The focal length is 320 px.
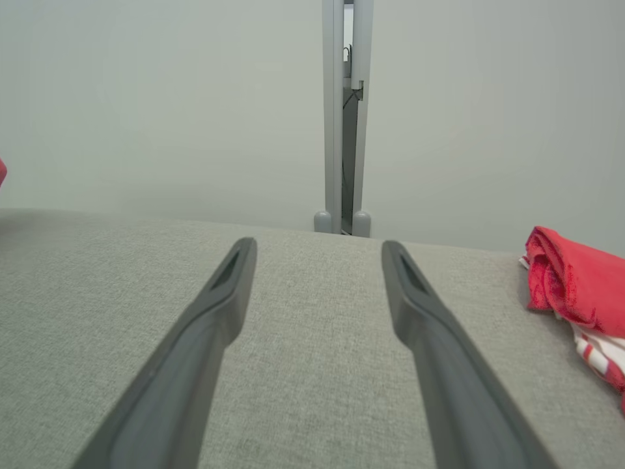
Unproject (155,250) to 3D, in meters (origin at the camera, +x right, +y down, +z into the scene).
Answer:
(-0.163, 0.017, 0.335)

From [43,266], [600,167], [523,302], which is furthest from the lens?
[600,167]

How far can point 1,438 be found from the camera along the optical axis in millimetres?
153

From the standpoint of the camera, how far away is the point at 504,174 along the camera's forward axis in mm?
604

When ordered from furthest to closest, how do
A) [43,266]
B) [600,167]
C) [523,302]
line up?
[600,167] > [43,266] > [523,302]

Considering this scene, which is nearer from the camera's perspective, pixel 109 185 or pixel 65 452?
pixel 65 452

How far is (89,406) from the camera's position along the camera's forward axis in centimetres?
16.9

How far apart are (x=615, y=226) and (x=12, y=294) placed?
3.029 ft

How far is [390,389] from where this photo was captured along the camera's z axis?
0.17m

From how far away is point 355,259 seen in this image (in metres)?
0.32

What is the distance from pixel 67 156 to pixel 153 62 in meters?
0.37

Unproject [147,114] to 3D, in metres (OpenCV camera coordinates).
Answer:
(-0.358, -0.260, 0.716)

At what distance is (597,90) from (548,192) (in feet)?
0.60

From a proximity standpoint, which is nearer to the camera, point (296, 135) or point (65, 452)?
point (65, 452)

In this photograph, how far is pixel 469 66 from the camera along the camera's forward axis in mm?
543

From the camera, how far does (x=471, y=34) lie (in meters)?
0.52

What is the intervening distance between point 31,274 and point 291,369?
273mm

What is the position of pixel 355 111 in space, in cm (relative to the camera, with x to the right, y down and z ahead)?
(8.4, -24.0, 63.3)

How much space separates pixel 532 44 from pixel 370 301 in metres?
0.54

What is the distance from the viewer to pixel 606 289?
0.681 ft

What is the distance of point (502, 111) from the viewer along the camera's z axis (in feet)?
1.83

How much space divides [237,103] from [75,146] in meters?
0.46

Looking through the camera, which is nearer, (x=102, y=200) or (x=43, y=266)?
(x=43, y=266)
